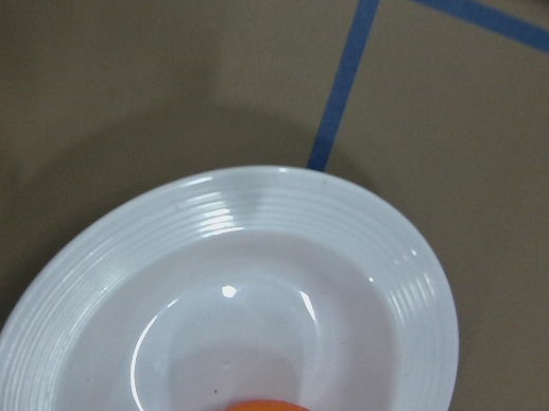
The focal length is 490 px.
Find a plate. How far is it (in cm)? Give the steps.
Pixel: (242, 283)
Edge pixels: (29, 288), (448, 288)
Span in pixels = 448 - 29 = 419 px
Real span ≈ 18.6 cm
Distance = focal length * real span / span in pixels = 490 * 18.6 / 419 = 21.8 cm
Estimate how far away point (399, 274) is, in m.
0.227
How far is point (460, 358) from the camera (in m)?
0.286
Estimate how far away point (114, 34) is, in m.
0.206
